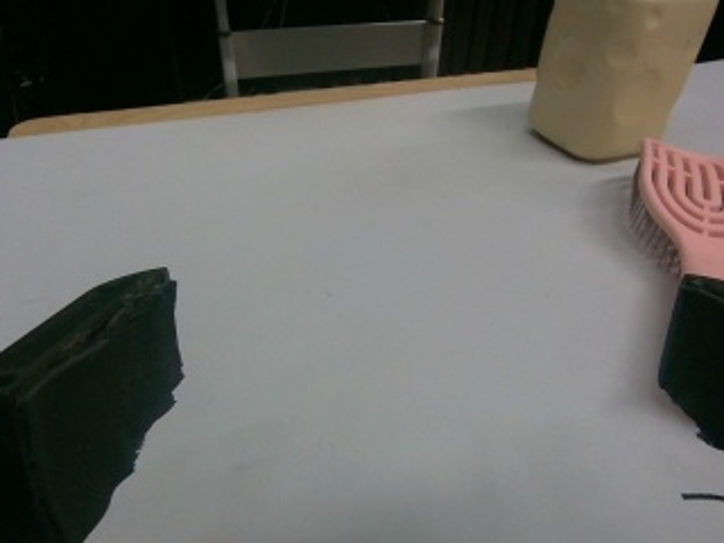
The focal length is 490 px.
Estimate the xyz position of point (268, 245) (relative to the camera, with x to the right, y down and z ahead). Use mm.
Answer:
(-51, -14, 269)

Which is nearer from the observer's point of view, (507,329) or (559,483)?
(559,483)

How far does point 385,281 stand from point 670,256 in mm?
151

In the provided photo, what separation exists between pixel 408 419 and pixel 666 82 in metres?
0.30

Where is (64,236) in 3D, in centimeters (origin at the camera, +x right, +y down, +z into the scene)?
(-16.2, -1.9, 27.0)

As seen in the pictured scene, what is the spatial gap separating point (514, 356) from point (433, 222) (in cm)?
10.7

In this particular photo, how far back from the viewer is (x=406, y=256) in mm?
263

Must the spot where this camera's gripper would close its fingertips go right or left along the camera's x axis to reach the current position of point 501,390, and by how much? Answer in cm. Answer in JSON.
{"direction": "right", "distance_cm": 4.4}

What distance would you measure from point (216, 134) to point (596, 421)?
329 mm

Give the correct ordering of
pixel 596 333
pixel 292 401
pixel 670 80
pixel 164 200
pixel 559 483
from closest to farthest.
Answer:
pixel 559 483, pixel 292 401, pixel 596 333, pixel 164 200, pixel 670 80

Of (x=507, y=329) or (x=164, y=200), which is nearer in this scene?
(x=507, y=329)

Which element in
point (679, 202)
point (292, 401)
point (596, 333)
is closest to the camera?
point (292, 401)

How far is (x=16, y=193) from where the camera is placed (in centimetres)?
30.6

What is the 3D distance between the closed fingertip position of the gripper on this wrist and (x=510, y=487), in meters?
0.09

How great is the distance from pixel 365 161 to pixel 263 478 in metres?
0.24

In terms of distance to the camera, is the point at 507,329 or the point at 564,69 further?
the point at 564,69

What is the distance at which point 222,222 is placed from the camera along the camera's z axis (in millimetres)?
285

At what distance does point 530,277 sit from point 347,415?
12.6cm

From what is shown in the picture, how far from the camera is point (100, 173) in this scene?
328 millimetres

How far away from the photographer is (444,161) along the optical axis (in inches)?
14.08

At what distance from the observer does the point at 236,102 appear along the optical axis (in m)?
0.49

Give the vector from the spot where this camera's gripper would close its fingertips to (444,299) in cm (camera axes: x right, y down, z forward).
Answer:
(2.8, 0.6, 12.4)

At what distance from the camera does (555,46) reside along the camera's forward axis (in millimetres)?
348

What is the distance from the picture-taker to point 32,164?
336 millimetres

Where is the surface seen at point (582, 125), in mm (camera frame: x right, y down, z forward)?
(158, -104, 346)

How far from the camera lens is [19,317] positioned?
0.725 ft

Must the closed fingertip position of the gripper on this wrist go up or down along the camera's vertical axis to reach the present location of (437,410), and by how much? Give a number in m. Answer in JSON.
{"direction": "down", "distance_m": 0.046}
